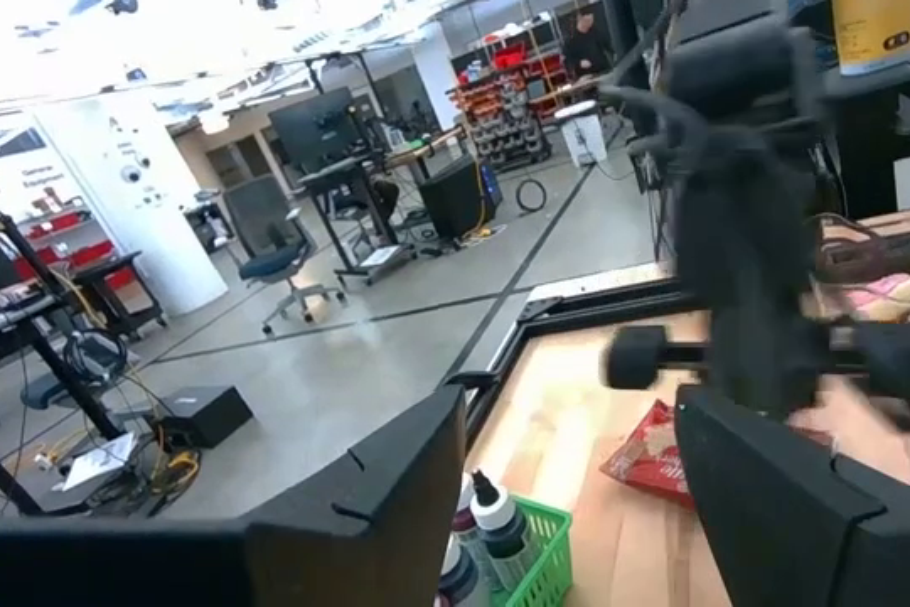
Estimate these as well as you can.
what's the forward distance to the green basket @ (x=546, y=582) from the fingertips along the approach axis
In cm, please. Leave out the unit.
18.7

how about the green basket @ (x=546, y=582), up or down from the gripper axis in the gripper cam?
down

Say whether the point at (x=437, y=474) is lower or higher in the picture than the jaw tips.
lower

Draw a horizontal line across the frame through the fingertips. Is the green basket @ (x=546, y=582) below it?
yes

